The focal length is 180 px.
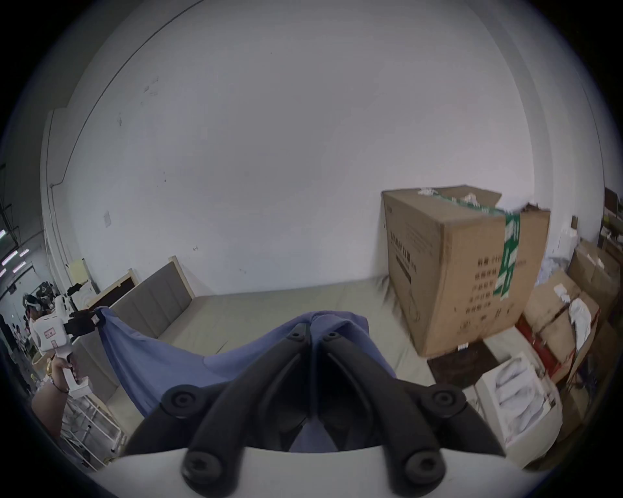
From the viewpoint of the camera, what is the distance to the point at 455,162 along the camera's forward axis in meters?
0.756

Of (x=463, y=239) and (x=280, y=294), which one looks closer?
(x=463, y=239)

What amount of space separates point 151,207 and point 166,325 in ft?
3.013

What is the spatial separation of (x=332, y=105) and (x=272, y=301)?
45.44 inches

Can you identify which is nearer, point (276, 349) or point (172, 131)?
point (276, 349)

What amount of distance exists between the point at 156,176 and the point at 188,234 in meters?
0.539

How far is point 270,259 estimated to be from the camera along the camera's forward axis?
3.710ft

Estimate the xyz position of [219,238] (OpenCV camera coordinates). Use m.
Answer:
(-0.602, -0.073, 1.114)

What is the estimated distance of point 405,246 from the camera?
675mm

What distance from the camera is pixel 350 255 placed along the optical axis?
41.79 inches

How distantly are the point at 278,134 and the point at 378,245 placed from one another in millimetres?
832

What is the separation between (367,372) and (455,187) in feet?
3.839

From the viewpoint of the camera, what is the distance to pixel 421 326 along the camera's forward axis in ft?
1.747

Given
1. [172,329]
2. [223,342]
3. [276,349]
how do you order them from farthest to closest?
1. [172,329]
2. [223,342]
3. [276,349]

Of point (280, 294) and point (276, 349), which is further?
point (280, 294)

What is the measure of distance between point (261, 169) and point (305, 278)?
705 millimetres

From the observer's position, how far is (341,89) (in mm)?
708

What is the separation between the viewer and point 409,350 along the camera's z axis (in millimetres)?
568

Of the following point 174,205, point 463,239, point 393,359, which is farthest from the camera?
point 174,205

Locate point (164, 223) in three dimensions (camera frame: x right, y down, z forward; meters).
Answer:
(-1.142, -0.197, 1.123)

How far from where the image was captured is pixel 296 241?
3.496 feet

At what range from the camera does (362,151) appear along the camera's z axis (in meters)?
0.835

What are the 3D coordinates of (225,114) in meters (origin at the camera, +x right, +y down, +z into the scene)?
(-0.498, -0.784, 0.806)
